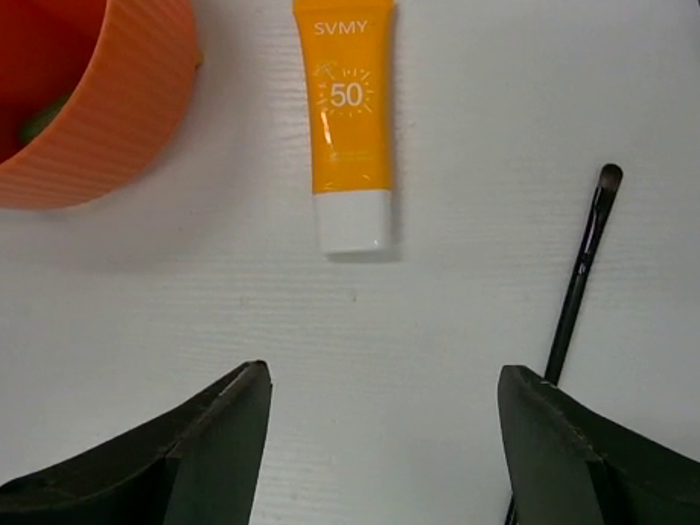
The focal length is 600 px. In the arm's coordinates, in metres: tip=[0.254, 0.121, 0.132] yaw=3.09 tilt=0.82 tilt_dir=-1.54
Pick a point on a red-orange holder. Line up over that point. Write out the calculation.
Red-orange holder: pixel (69, 159)
Spot straight below the gripper: (409, 327)
Offset right in the picture ≈ -0.118 m
Offset up in the picture ≈ 0.067 m
Picture right, in the arm's axes = (cos(yaw), sin(yaw)) = (cos(3.09), sin(3.09)) = (-0.999, 0.052)
Picture up, in the arm's axes = (-sin(yaw), cos(yaw)) = (-0.052, -0.999)
Move = offset right × picture right + offset up × picture up = -0.118 × (-0.999, 0.052) + 0.067 × (-0.052, -0.999) = (0.114, -0.073) m
Target = tip + move = (0.254, 0.121) + (0.114, -0.073) = (0.368, 0.048) m
Length of the move = √(0.114² + (-0.073)²) = 0.135 m
Lined up already (within 0.02 m)? 0.135 ≥ 0.02, so no
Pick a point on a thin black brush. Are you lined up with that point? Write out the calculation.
Thin black brush: pixel (577, 288)
Spot straight below the gripper: (409, 327)
Offset right in the picture ≈ 0.076 m
Offset up in the picture ≈ 0.018 m
Picture right, in the arm's axes = (cos(yaw), sin(yaw)) = (cos(3.09), sin(3.09)) = (-0.999, 0.052)
Picture up, in the arm's axes = (-sin(yaw), cos(yaw)) = (-0.052, -0.999)
Move = offset right × picture right + offset up × picture up = 0.076 × (-0.999, 0.052) + 0.018 × (-0.052, -0.999) = (-0.077, -0.014) m
Target = tip + move = (0.254, 0.121) + (-0.077, -0.014) = (0.177, 0.107) m
Length of the move = √((-0.077)² + (-0.014)²) = 0.078 m
Lined up (within 0.02 m)? 0.078 ≥ 0.02, so no
